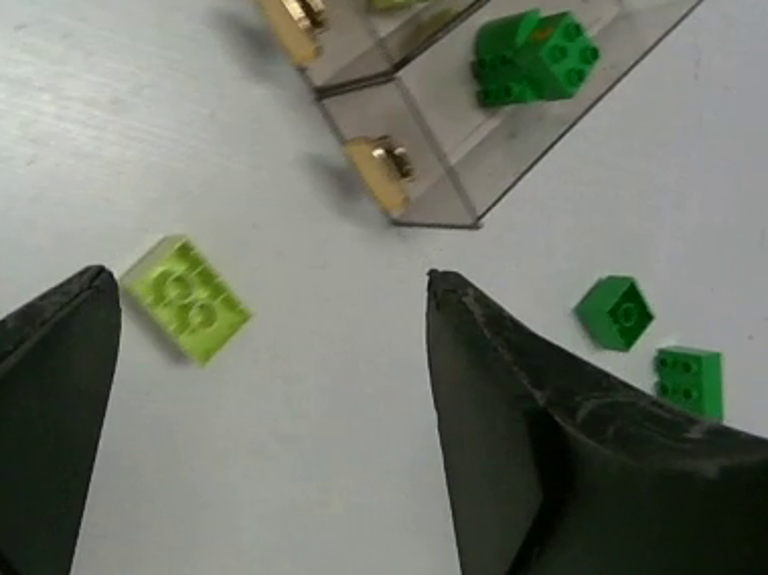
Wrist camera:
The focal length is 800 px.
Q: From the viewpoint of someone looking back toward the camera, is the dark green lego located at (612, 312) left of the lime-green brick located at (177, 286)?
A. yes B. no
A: A
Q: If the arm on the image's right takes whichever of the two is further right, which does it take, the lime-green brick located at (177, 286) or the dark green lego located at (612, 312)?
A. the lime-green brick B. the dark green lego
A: B
